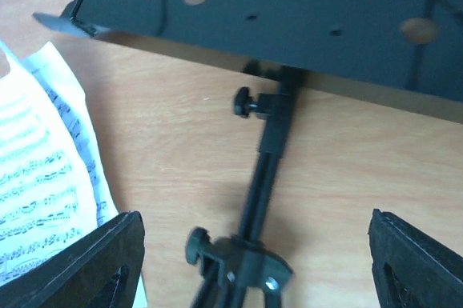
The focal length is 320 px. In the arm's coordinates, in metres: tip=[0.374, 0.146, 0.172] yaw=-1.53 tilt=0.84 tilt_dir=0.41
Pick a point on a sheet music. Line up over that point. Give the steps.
Sheet music: at (45, 64)
Going straight down, the gripper lands at: (336, 224)
Error right in the picture: about -0.293 m
Error up in the picture: about 0.164 m
Picture right, in the arm's axes = (cos(yaw), sin(yaw)) = (cos(-1.53), sin(-1.53)) = (0.041, -0.999)
Picture up, in the arm's axes = (-sin(yaw), cos(yaw)) = (0.999, 0.041)
Move = error right * picture right + error up * picture up = -0.293 * (0.041, -0.999) + 0.164 * (0.999, 0.041) = (0.152, 0.299) m
Goal = tip + move = (0.374, 0.146) + (0.152, 0.299) = (0.526, 0.445) m
Length of the move = sqrt(0.152^2 + 0.299^2) = 0.335 m
Lined up before moving (within 0.02 m)? 0.335 >= 0.02, so no
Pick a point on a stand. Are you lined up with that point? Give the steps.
Stand: at (237, 263)
Going straight down, the gripper lands at: (336, 224)
Error right in the picture: about -0.052 m
Error up in the picture: about -0.023 m
Picture right, in the arm's axes = (cos(yaw), sin(yaw)) = (cos(-1.53), sin(-1.53)) = (0.041, -0.999)
Picture up, in the arm's axes = (-sin(yaw), cos(yaw)) = (0.999, 0.041)
Move = error right * picture right + error up * picture up = -0.052 * (0.041, -0.999) + (-0.023) * (0.999, 0.041) = (-0.025, 0.051) m
Goal = tip + move = (0.374, 0.146) + (-0.025, 0.051) = (0.349, 0.197) m
Length of the move = sqrt((-0.025)^2 + 0.051^2) = 0.057 m
Lined up (within 0.02 m)? 0.057 >= 0.02, so no
